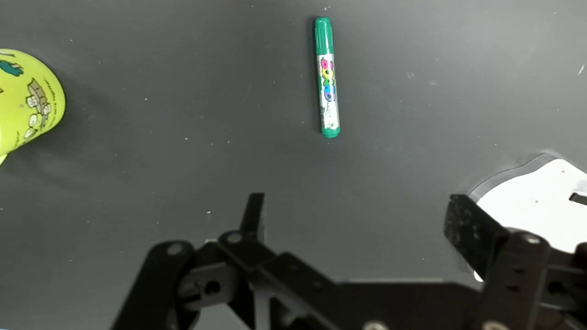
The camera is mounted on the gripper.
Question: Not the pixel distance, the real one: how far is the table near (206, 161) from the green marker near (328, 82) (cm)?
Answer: 16.1 cm.

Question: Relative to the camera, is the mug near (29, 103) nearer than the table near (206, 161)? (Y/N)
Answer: Y.

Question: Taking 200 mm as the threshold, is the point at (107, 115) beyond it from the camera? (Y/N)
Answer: Y.

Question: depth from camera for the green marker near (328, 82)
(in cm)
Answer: 33.7 cm.

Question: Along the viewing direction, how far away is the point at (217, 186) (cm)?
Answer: 39.6 cm.

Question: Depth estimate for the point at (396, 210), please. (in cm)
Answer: 43.2 cm.

